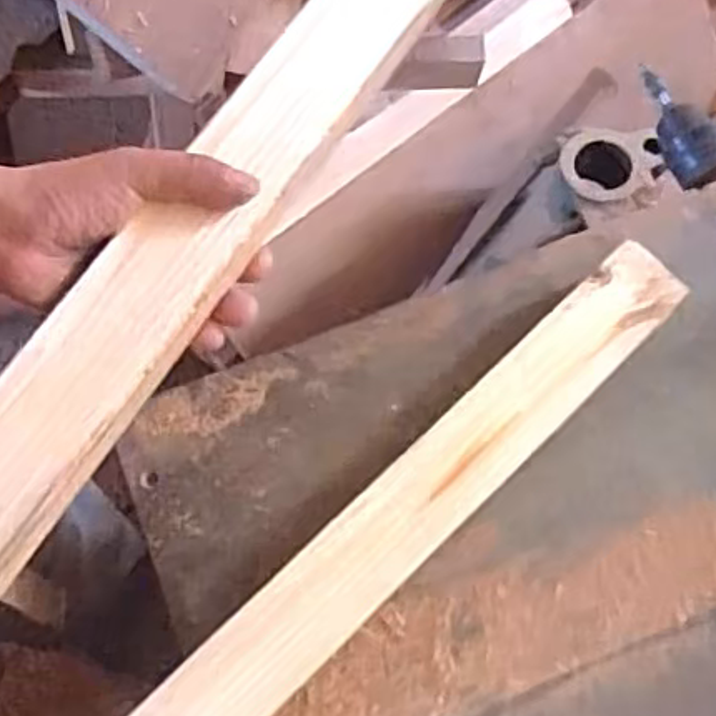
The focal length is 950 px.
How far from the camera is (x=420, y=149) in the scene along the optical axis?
109.6 cm

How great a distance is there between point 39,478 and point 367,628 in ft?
0.841

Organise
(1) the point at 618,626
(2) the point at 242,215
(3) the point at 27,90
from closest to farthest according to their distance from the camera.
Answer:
(2) the point at 242,215 < (1) the point at 618,626 < (3) the point at 27,90

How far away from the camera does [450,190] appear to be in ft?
3.540

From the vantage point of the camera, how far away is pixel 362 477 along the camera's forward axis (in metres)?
0.634

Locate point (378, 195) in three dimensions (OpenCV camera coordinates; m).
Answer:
(0.023, -0.191, 1.101)

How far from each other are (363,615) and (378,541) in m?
0.044

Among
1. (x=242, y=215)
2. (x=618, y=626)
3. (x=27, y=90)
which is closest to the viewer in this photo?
(x=242, y=215)

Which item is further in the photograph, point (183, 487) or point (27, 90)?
point (27, 90)

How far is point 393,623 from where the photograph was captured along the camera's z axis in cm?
60.1

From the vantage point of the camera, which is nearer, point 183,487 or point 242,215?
point 242,215

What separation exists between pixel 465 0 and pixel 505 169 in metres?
0.185

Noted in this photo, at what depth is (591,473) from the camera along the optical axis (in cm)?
63.4

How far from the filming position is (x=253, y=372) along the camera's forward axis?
25.62 inches

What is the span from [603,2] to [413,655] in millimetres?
809

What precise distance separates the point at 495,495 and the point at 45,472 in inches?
12.11

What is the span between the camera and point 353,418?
25.44 inches

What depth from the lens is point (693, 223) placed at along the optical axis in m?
0.689

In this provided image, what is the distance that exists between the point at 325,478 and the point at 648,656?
0.738 ft

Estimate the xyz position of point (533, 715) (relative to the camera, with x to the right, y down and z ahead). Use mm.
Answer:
(103, 212, 583)

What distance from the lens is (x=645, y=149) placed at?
0.923 meters

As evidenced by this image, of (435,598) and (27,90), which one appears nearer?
(435,598)

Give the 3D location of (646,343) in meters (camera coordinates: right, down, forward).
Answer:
(0.196, -0.011, 0.660)
